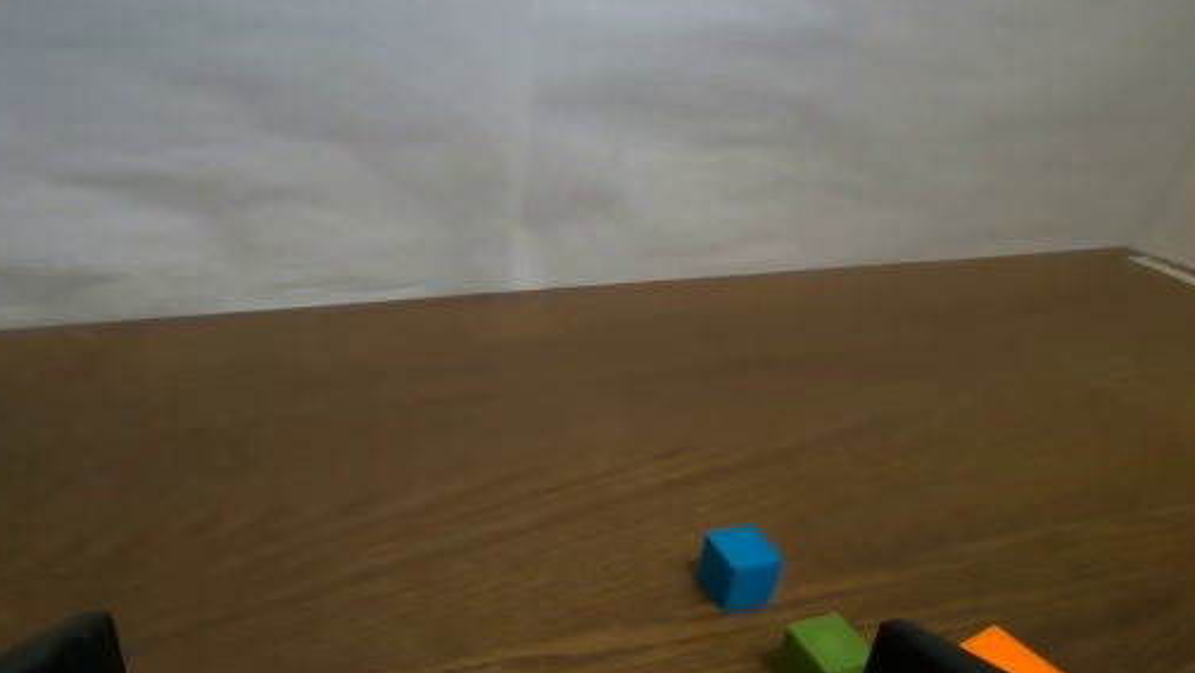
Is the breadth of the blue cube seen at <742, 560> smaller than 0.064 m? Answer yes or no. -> Yes
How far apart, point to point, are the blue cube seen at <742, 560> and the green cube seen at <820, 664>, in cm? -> Approximately 6.1 cm
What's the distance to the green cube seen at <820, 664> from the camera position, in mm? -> Approximately 305 mm
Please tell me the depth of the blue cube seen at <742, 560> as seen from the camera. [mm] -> Approximately 356 mm
